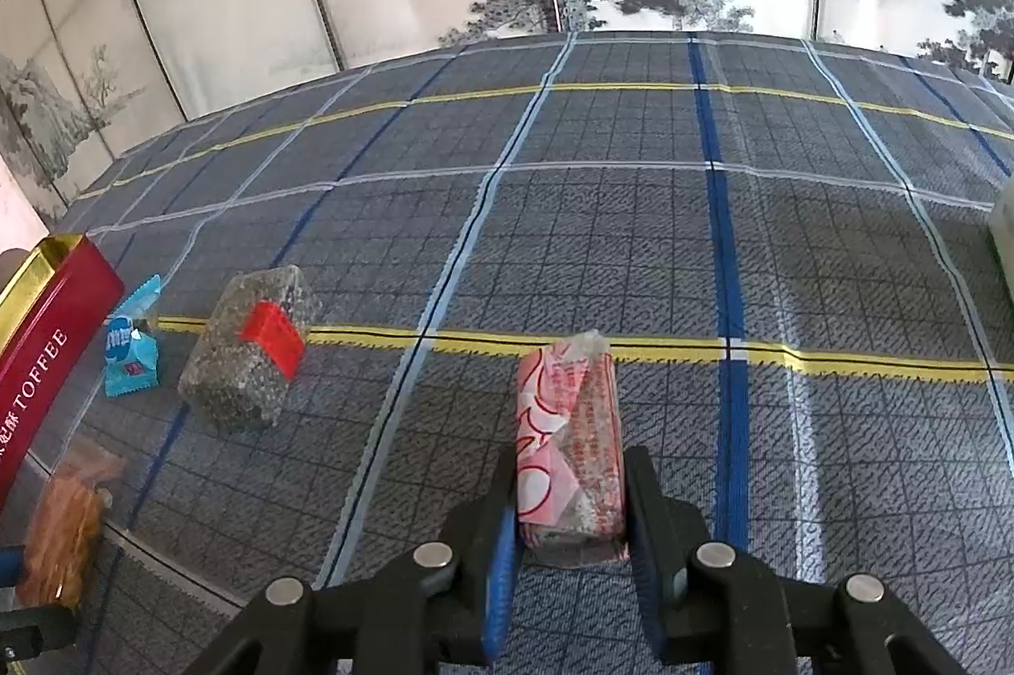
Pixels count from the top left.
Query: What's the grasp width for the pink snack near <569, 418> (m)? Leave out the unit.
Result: 0.022
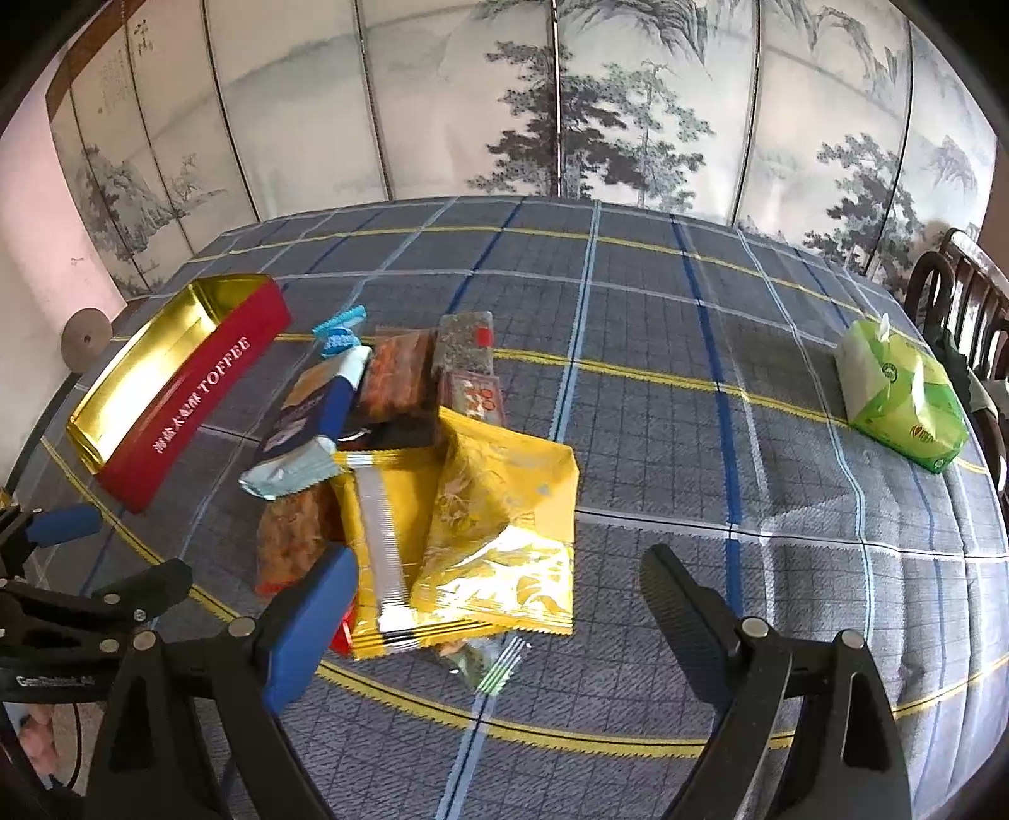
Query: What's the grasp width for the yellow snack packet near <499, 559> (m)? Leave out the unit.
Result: 0.063
